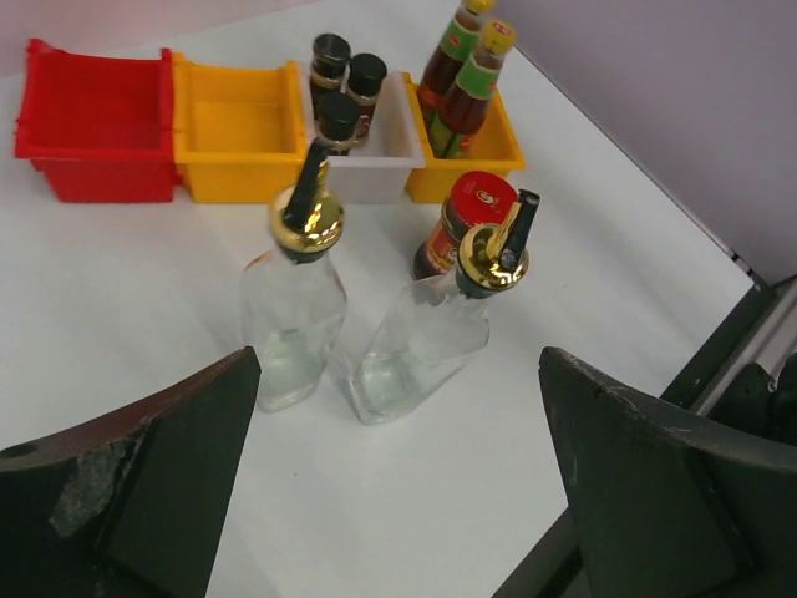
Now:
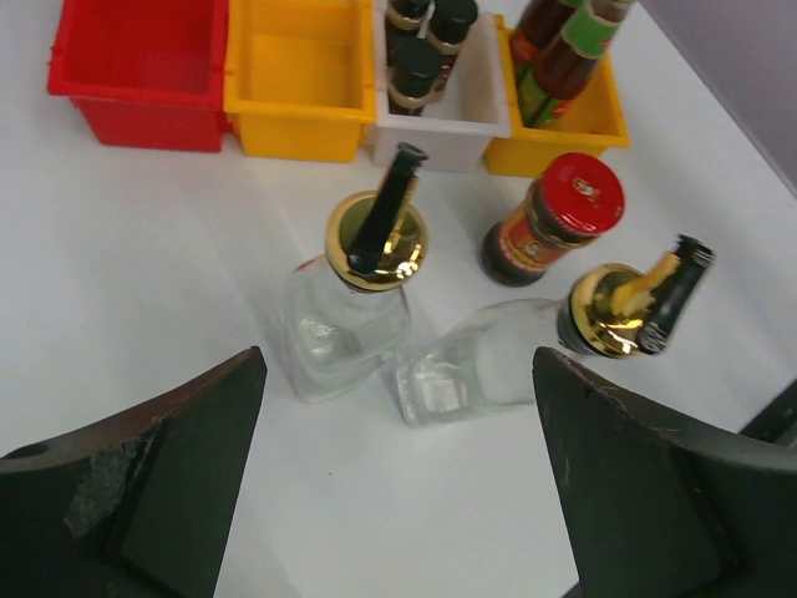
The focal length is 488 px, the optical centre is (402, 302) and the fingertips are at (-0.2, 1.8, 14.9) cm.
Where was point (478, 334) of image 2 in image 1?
[406, 316]
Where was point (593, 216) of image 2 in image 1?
[495, 218]
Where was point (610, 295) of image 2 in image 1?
[486, 245]
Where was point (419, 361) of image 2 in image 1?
[364, 360]
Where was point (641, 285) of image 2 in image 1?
[502, 230]
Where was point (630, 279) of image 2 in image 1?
[495, 229]
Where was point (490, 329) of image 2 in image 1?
[414, 307]
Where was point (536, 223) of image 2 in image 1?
[451, 231]
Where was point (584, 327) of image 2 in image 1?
[473, 273]
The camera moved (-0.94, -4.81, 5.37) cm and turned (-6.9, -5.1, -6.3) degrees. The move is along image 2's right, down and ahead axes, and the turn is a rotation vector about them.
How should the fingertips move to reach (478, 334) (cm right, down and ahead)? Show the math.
Match in image 1: (406, 316)
Lens distortion: small
Corrected for the turn = (406, 316) rotated by (6.9, 5.1, 6.3) degrees = (451, 260)
Disparity in y = 260 − 334 = -74 px
Pixels from centre = 260 − 302 = -42 px
Depth = (focal length × move down − pixels from centre × move ahead) / disparity = (488 × (-4.81) − (-42) × 5.37) / (-74) = (-2347.28 − (-225.54)) / (-74) = -2121.74 / (-74) = 28.7 cm
Right of the camera = (x − centre x) × depth / focal length = (478 − 402) × 28.7 / 488 = 4.5 cm
Down from the camera = (y − centre y) × depth / focal length = (334 − 302) × 28.7 / 488 = 1.9 cm
Offset = (right, down, depth) − fingertips = (4.5, 1.9, 28.7) − (-0.2, 1.8, 14.9) = (4.7, 0.1, 13.8) cm
Between the fingers? no
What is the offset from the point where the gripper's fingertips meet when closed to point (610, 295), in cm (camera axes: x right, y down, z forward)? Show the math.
Match in image 1: (486, 245)
Lens distortion: small
Corrected for the turn = (486, 245) rotated by (6.9, 5.1, 6.3) degrees = (543, 195)
Disparity in y = 195 − 295 = -100 px
Pixels from centre = 195 − 302 = -107 px
Depth = (focal length × move down − pixels from centre × move ahead) / disparity = (488 × (-4.81) − (-107) × 5.37) / (-100) = (-2347.28 − (-574.59)) / (-100) = -1772.69 / (-100) = 17.7 cm
Right of the camera = (x − centre x) × depth / focal length = (610 − 402) × 17.7 / 488 = 7.5 cm
Down from the camera = (y − centre y) × depth / focal length = (295 − 302) × 17.7 / 488 = -0.3 cm
Offset = (right, down, depth) − fingertips = (7.5, -0.3, 17.7) − (-0.2, 1.8, 14.9) = (7.7, -2.1, 2.8) cm
Between the fingers? no
